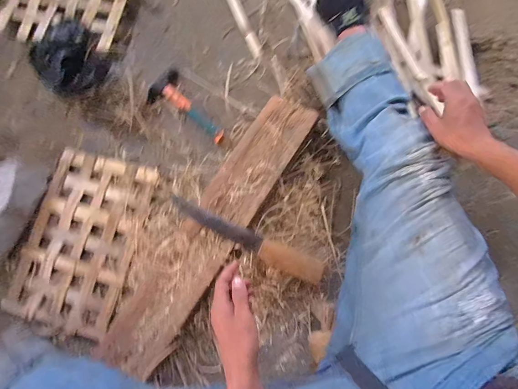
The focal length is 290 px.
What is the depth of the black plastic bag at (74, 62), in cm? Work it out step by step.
Endpoints: (50, 26), (88, 92)
Actual size ≈ 16.8 cm
Size in pixels = √((88 − 50)² + (92 − 26)²) = 76 px
Depth = focal length × actual size ÷ size in pixels = 290 × 16.8 ÷ 76 = 64.1 cm
